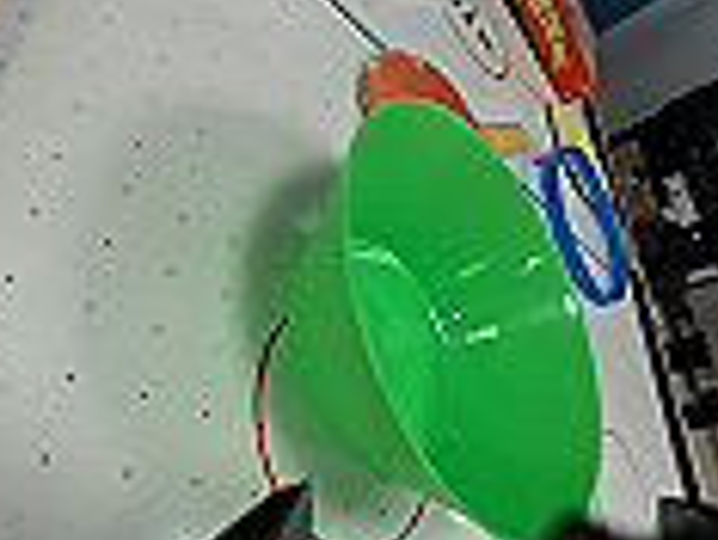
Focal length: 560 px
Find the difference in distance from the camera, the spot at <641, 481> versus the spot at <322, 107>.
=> 0.188 m.
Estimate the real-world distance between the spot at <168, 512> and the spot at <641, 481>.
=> 0.489 m.
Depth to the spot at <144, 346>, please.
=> 0.204 m.
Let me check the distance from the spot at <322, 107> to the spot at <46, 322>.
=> 0.206 m.
